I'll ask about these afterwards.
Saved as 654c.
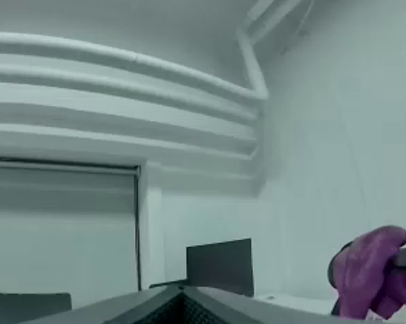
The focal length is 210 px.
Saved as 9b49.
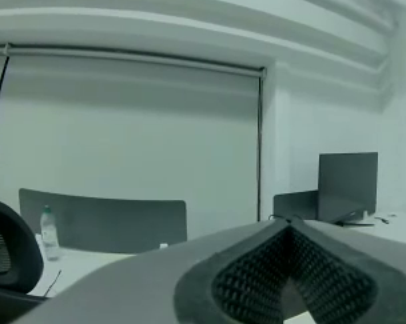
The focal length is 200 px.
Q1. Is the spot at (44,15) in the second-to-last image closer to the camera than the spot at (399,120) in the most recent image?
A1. Nope

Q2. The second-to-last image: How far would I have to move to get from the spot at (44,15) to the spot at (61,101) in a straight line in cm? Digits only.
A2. 92.8

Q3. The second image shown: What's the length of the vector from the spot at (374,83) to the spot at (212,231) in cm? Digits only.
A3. 166.0

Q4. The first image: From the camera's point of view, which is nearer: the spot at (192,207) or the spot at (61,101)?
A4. spot at (61,101)

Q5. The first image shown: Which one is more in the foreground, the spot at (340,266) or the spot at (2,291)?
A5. spot at (340,266)

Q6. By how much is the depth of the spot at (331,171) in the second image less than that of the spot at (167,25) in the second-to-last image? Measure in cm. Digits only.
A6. 112.1

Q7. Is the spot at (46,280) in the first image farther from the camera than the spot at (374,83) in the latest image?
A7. Nope

